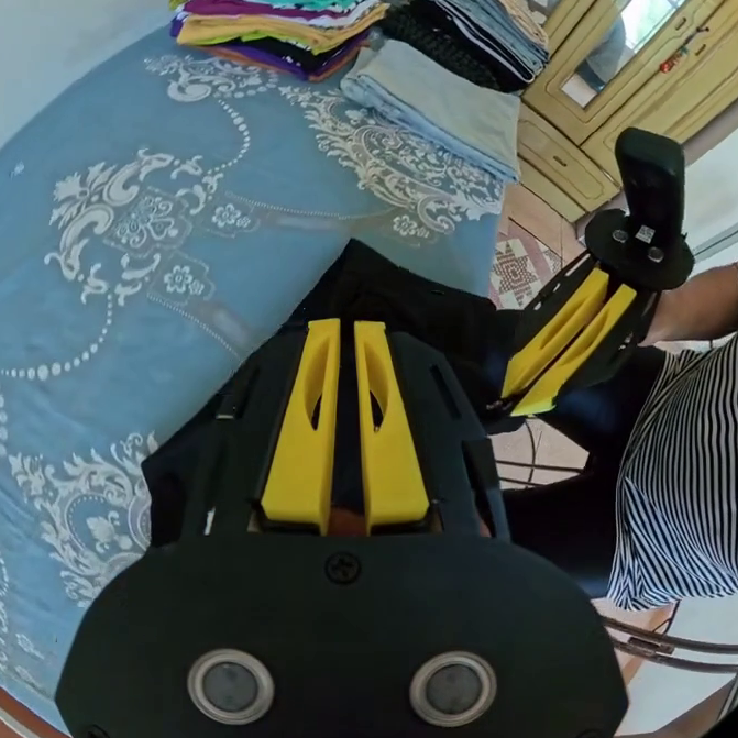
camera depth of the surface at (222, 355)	32cm.
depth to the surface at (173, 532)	25cm.
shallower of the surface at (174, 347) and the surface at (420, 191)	The surface at (174, 347).
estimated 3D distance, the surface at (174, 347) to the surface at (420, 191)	43cm.
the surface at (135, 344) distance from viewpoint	29cm.
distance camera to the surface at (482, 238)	46cm.
